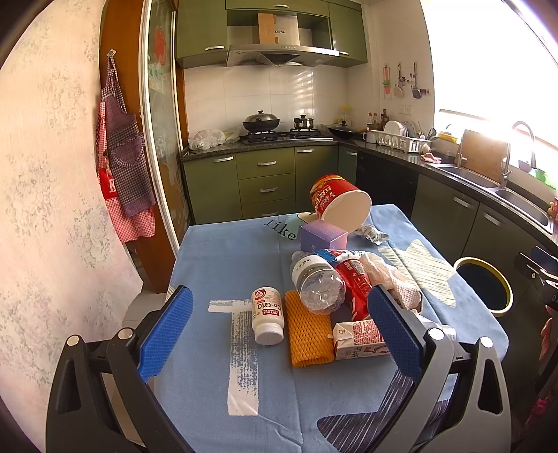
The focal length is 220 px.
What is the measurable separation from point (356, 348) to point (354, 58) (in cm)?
222.0

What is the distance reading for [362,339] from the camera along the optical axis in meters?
0.223

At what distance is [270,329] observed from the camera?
265 millimetres

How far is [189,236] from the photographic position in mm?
523

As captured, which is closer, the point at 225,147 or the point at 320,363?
the point at 320,363

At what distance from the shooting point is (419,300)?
28.7 centimetres

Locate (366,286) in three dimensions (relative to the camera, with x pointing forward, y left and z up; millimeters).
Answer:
(278, -126, -81)

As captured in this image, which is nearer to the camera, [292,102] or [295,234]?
[295,234]

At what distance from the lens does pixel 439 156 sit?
1.111m

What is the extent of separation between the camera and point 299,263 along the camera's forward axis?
13.38 inches

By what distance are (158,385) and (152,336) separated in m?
0.257

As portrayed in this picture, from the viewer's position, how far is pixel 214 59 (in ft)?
4.432

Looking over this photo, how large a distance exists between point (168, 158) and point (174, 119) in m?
0.470

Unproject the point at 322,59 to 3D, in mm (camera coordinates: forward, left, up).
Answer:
(1486, -417, 1567)

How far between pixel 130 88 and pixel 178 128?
75.6 centimetres

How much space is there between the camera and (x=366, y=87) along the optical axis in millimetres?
1654

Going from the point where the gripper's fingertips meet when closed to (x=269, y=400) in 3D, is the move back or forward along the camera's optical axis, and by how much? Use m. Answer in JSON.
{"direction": "forward", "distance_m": 0.075}

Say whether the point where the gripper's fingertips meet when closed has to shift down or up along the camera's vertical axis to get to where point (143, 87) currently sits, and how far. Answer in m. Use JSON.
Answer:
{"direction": "up", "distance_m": 0.662}

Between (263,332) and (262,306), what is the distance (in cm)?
4.1

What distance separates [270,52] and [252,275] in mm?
1794

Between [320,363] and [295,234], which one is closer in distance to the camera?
[320,363]

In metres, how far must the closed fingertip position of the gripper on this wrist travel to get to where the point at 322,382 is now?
0.198

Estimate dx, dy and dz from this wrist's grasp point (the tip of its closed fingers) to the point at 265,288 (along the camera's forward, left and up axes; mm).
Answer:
(195, 16, -55)

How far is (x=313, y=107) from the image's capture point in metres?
1.958

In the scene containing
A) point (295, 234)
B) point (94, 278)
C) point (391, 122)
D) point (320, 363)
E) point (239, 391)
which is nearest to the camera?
point (239, 391)

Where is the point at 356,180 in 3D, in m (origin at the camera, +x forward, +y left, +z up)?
(1.557, -0.616, 0.382)

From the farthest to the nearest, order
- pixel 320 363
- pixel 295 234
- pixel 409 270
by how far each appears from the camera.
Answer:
pixel 295 234 > pixel 409 270 > pixel 320 363
